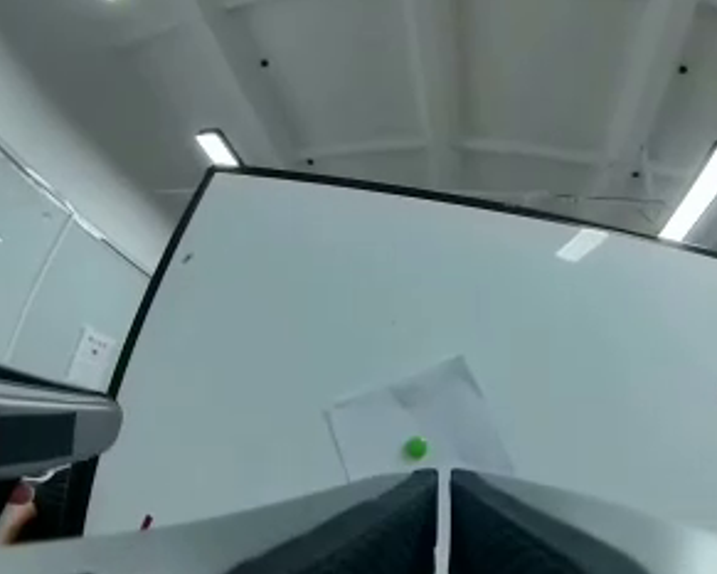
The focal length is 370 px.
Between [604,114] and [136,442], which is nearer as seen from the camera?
[136,442]

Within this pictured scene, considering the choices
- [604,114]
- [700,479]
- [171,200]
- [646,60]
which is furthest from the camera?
[171,200]

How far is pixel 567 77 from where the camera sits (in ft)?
7.717

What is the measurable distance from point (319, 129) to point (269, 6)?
1.285m

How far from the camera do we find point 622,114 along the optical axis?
2372mm

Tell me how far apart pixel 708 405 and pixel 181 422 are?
2.920ft

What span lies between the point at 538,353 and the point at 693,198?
7.753ft

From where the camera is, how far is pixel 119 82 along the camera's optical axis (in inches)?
123.40

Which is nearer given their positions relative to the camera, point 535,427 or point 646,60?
point 535,427

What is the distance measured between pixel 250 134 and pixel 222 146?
1.081 metres

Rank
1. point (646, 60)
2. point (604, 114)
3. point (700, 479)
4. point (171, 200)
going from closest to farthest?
point (700, 479) < point (646, 60) < point (604, 114) < point (171, 200)

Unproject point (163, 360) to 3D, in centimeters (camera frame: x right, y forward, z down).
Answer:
(-32.0, 59.0, 11.8)

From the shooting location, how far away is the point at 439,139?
320.7cm

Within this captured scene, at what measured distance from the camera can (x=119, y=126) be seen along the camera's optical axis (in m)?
3.689

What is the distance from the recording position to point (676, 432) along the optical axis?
455 mm

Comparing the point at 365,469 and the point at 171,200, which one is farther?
the point at 171,200

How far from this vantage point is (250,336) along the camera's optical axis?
0.596 metres

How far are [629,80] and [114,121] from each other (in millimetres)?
4878

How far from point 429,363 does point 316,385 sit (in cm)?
17.3

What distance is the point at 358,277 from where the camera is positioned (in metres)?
0.627

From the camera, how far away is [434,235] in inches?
25.84

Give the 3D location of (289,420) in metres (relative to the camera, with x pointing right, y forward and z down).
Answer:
(-0.104, 0.531, 0.192)

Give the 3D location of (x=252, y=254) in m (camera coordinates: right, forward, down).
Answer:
(-0.188, 0.664, -0.056)
